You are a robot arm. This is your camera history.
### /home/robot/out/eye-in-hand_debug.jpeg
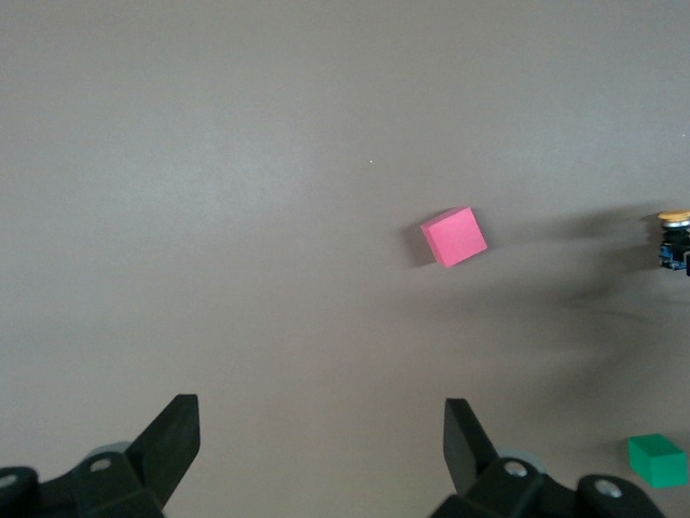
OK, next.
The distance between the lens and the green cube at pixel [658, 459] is 587 mm.
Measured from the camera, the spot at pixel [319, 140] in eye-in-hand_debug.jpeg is 580 mm away.
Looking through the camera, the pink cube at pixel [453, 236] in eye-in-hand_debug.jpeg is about 539 mm away.
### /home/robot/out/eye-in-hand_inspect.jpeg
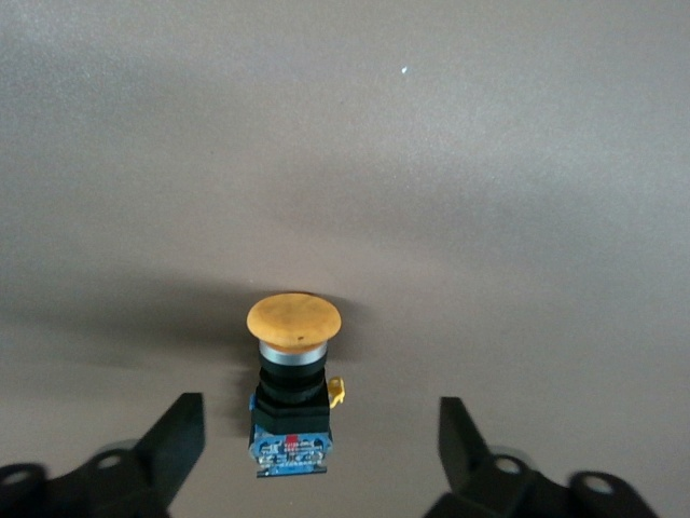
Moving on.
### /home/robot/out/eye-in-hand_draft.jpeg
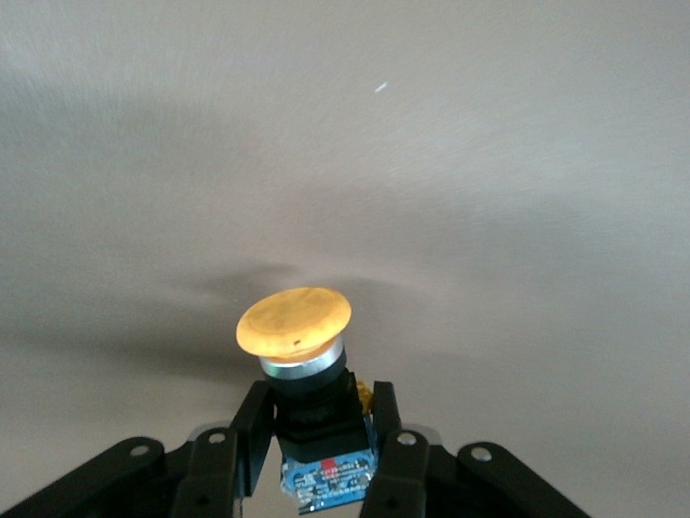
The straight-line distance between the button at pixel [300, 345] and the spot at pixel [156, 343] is 94 mm.
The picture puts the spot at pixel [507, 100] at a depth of 181 mm.
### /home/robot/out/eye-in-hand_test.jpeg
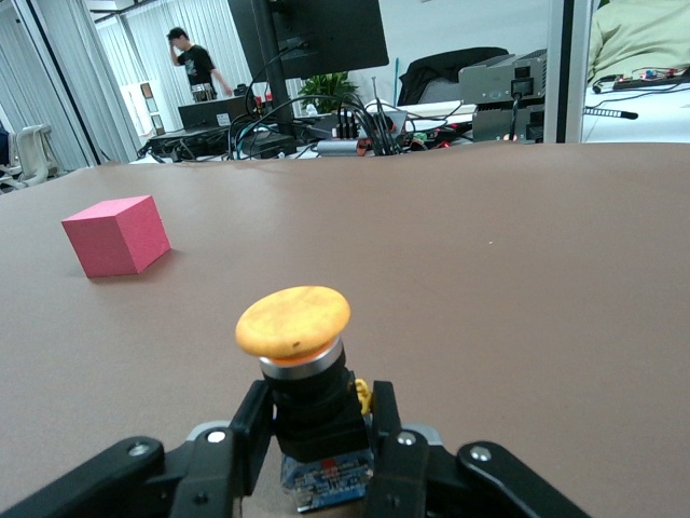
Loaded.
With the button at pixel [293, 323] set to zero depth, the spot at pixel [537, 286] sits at 133 mm.
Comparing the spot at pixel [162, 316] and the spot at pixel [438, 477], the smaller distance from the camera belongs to the spot at pixel [438, 477].
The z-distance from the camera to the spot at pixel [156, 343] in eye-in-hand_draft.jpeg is 187 mm.
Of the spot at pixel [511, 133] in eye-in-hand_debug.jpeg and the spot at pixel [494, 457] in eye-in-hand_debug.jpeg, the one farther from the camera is the spot at pixel [511, 133] in eye-in-hand_debug.jpeg.
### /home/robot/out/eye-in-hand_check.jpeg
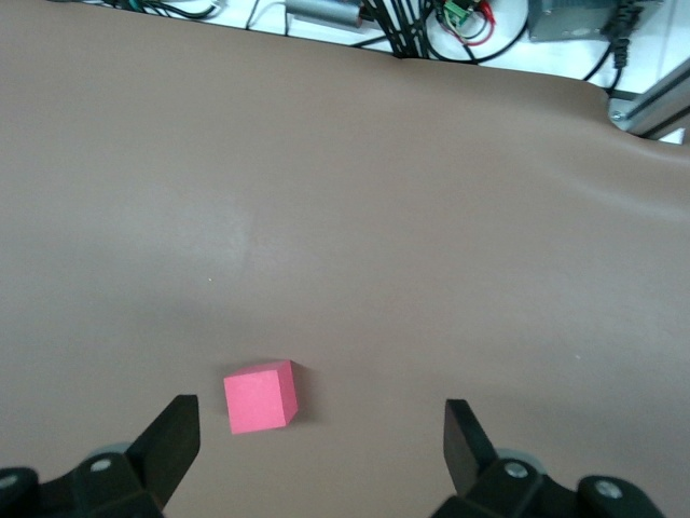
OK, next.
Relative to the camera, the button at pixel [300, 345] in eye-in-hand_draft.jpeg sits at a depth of 127 mm.
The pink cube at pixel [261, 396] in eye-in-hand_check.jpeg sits 432 mm from the camera.
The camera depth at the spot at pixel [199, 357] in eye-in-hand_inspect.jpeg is 195 mm.
